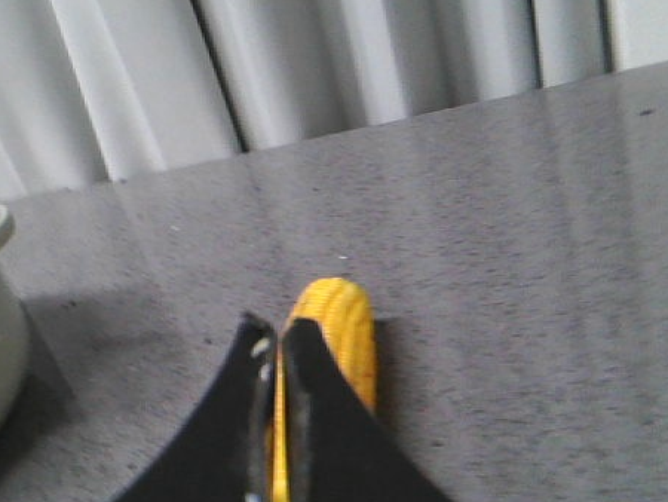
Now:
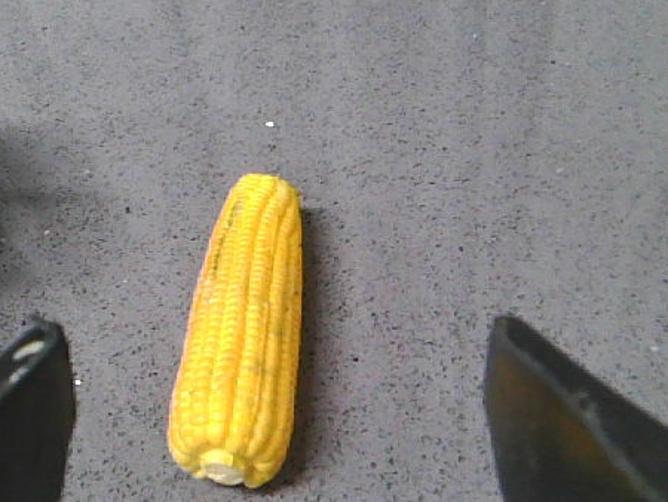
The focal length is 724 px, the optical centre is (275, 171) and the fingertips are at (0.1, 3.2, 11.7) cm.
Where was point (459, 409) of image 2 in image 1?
[553, 479]
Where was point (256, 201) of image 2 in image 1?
[324, 296]
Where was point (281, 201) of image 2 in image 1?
[349, 296]
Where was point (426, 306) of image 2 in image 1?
[510, 389]
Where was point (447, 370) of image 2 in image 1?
[537, 444]
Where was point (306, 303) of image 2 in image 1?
[384, 400]
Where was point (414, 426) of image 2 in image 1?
[506, 500]
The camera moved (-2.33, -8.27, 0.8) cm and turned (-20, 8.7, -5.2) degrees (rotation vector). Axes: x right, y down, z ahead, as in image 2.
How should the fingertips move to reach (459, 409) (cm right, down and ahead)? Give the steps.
Match in image 1: (553, 479)
Lens distortion: small
Without the rotation = (553, 479) rotated by (20, -8.7, 5.2) degrees = (401, 219)
Shift in y = 219 − 409 = -190 px
Pixels from centre = 219 − 171 = 48 px
Depth = (focal length × move down − pixels from centre × move ahead) / shift = (724 × (-8.27) − 48 × 0.8) / (-190) = (-5987.48 − 38.4) / (-190) = -6025.88 / (-190) = 31.7 cm
Right of the camera = (x − centre x) × depth / focal length = (459 − 275) × 31.7 / 724 = 8.1 cm
Down from the camera = (y − centre y) × depth / focal length = (409 − 171) × 31.7 / 724 = 10.4 cm
Offset = (right, down, depth) − fingertips = (8.1, 10.4, 31.7) − (0.1, 3.2, 11.7) = (8.0, 7.2, 20.0) cm
Between the fingers? no
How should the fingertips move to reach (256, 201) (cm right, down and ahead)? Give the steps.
Match in image 1: (324, 296)
Lens distortion: small
Without the rotation = (324, 296) rotated by (20, -8.7, 5.2) degrees = (213, 39)
Shift in y = 39 − 201 = -162 px
Pixels from centre = 39 − 171 = -132 px
Depth = (focal length × move down − pixels from centre × move ahead) / shift = (724 × (-8.27) − (-132) × 0.8) / (-162) = (-5987.48 − (-105.6)) / (-162) = -5881.88 / (-162) = 36.3 cm
Right of the camera = (x − centre x) × depth / focal length = (256 − 275) × 36.3 / 724 = -1.0 cm
Down from the camera = (y − centre y) × depth / focal length = (201 − 171) × 36.3 / 724 = 1.5 cm
Offset = (right, down, depth) − fingertips = (-1.0, 1.5, 36.3) − (0.1, 3.2, 11.7) = (-1.1, -1.7, 24.6) cm
Between the fingers? no
